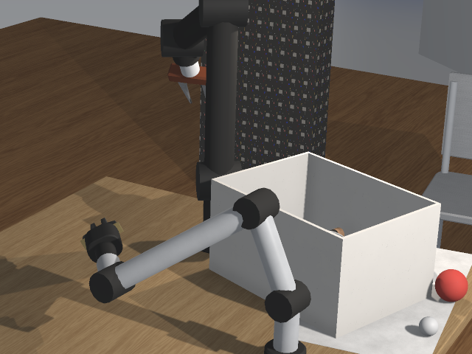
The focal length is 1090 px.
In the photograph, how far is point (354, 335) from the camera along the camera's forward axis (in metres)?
2.210

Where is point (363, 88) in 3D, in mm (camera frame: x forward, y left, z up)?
(6782, -794, 550)

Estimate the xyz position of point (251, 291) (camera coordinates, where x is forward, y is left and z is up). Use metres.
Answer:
(2.372, -0.033, -0.250)

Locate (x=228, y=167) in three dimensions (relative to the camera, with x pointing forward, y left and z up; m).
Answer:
(2.503, 0.016, 0.023)

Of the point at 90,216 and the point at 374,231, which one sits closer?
the point at 374,231

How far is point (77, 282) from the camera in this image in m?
2.391

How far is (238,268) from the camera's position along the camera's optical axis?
7.837 feet

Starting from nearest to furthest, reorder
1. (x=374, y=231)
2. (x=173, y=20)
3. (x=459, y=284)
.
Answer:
1. (x=374, y=231)
2. (x=459, y=284)
3. (x=173, y=20)

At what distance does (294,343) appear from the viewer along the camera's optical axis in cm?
206.8

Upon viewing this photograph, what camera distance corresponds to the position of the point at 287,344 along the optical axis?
81.15 inches

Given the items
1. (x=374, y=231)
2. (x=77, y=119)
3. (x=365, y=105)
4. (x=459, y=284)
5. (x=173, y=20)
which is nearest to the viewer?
(x=374, y=231)

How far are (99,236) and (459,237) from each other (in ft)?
9.210

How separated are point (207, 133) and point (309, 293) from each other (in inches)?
22.31

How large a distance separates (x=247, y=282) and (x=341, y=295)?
28.0 centimetres

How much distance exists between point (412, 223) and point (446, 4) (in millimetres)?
5251

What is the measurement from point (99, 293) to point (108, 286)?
34 mm

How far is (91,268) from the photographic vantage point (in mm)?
2457

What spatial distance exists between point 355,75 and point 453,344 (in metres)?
3.452

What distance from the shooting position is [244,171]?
2.445 m

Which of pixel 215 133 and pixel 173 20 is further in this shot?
pixel 173 20

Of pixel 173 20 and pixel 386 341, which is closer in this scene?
pixel 386 341

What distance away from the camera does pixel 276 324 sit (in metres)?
2.058

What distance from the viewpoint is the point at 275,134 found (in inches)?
191.56
